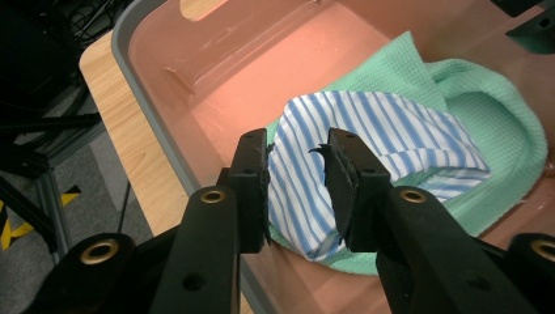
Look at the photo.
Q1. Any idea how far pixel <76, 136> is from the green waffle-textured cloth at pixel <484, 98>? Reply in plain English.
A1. Estimated: 1420 mm.

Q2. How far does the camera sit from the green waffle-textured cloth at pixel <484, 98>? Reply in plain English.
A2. It's about 180 mm away.

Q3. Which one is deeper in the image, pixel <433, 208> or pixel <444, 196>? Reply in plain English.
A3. pixel <444, 196>

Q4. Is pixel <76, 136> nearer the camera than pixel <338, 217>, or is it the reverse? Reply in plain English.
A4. Closer: pixel <338, 217>

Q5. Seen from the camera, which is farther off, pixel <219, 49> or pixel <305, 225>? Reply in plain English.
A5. Looks like pixel <219, 49>.

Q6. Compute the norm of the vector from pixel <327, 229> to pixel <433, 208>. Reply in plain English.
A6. About 97 mm, straight-line.

